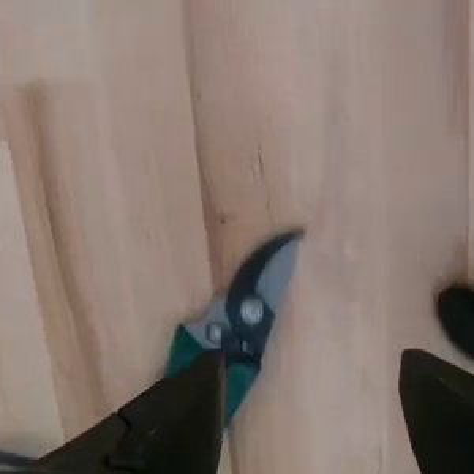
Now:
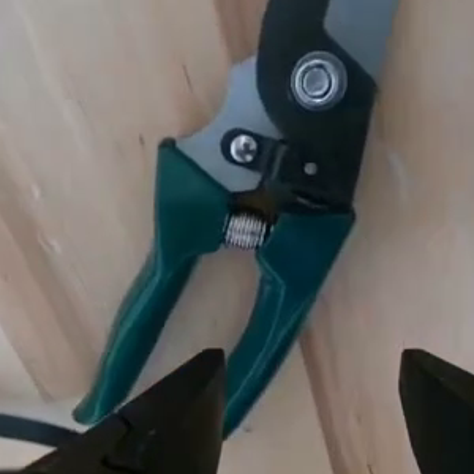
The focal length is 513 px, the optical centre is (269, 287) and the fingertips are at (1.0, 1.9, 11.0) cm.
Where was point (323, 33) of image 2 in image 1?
[256, 292]
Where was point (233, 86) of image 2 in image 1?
[214, 306]
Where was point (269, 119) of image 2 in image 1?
[229, 324]
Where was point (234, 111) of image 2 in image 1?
[213, 317]
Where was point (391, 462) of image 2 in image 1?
out of view
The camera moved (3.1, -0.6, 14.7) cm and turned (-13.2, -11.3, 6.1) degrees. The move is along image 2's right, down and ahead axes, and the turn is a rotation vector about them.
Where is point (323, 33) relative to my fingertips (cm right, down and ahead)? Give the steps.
Match in image 1: (256, 292)
Lens distortion: small
Without the rotation = (256, 292) rotated by (13.2, 11.3, -6.1) degrees = (353, 167)
Parallax in y = 167 - 33 = 134 px
Pixels from centre = 167 - 287 = -120 px
Depth = (focal length * move down - pixels from centre * move ahead) / parallax = (513 * (-0.6) - (-120) * 14.7) / 134 = (-307.8 - (-1764)) / 134 = 1456.2 / 134 = 10.9 cm
Right of the camera = (x - centre x) * depth / focal length = (323 - 269) * 10.9 / 513 = 1.1 cm
Down from the camera = (y - centre y) * depth / focal length = (33 - 287) * 10.9 / 513 = -5.4 cm
From the fingertips = (right, down, depth) - fingertips = (1.1, -5.4, 10.9) - (1.0, 1.9, 11.0) = (0.1, -7.3, -0.1) cm
Between the fingers? no
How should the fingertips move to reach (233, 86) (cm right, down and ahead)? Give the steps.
Match in image 1: (214, 306)
Lens distortion: small
Without the rotation = (214, 306) rotated by (13.2, 11.3, -6.1) degrees = (312, 187)
Parallax in y = 187 - 86 = 101 px
Pixels from centre = 187 - 287 = -100 px
Depth = (focal length * move down - pixels from centre * move ahead) / parallax = (513 * (-0.6) - (-100) * 14.7) / 101 = (-307.8 - (-1470)) / 101 = 1162.2 / 101 = 11.5 cm
Right of the camera = (x - centre x) * depth / focal length = (233 - 269) * 11.5 / 513 = -0.8 cm
Down from the camera = (y - centre y) * depth / focal length = (86 - 287) * 11.5 / 513 = -4.5 cm
From the fingertips = (right, down, depth) - fingertips = (-0.8, -4.5, 11.5) - (1.0, 1.9, 11.0) = (-1.8, -6.4, 0.5) cm
Between the fingers? no
